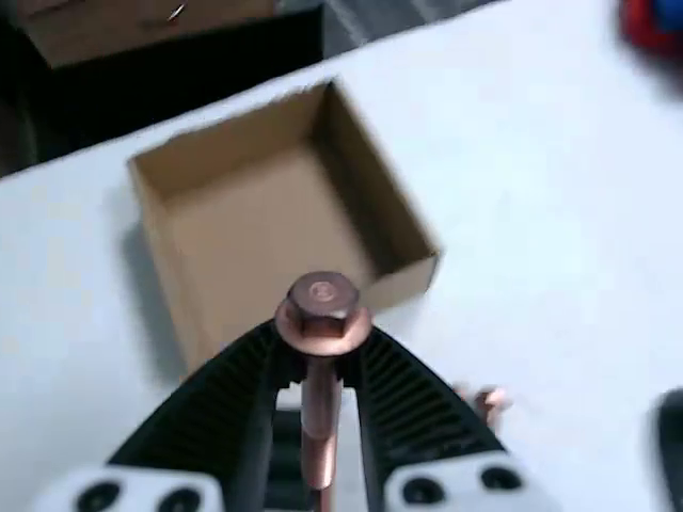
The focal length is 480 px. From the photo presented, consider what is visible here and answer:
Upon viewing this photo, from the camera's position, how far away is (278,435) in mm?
289

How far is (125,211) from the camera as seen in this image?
39.1 centimetres

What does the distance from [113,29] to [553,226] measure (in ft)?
3.58

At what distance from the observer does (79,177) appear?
1.344 ft

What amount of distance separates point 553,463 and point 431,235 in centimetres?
15.5

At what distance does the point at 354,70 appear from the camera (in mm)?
459

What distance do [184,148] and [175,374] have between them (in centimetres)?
17.3

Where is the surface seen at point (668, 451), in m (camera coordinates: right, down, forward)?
(0.195, 0.117, 0.287)

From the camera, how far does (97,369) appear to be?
12.99 inches

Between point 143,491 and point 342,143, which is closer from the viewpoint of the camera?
point 143,491

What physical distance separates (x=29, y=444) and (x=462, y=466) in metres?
0.33

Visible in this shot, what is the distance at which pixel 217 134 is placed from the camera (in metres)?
0.38

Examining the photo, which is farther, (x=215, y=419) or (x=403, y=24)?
(x=403, y=24)

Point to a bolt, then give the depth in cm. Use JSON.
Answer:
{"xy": [322, 309], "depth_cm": 11.7}

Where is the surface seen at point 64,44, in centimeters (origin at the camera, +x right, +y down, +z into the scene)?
(-61.1, -46.5, 105.9)

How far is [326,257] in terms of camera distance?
14.41 inches

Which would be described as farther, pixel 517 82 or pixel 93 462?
pixel 517 82

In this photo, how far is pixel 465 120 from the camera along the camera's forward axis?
0.42 m
